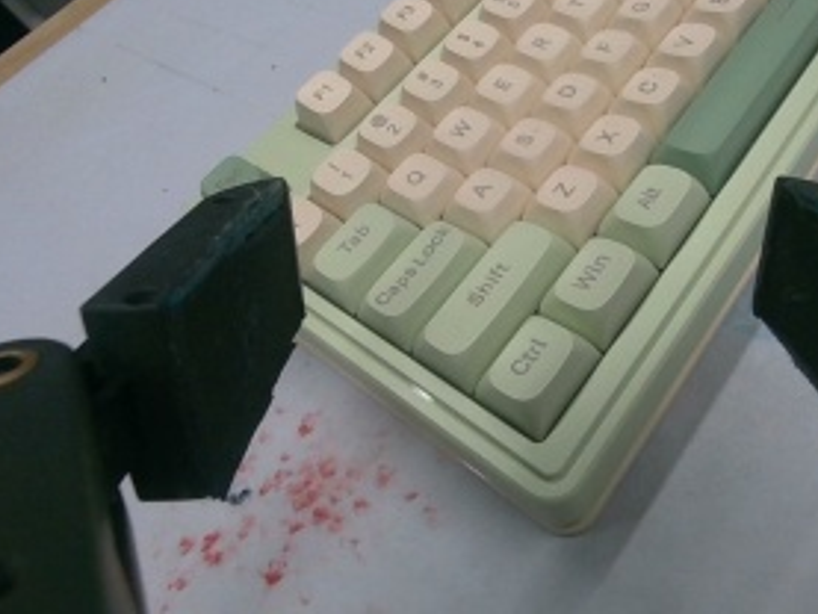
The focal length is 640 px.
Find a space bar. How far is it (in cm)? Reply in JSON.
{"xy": [716, 131], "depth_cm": 15.2}
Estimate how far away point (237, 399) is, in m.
0.085
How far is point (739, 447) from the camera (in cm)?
13.7
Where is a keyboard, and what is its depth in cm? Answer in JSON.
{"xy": [533, 149], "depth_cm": 16.3}
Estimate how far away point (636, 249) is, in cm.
14.4
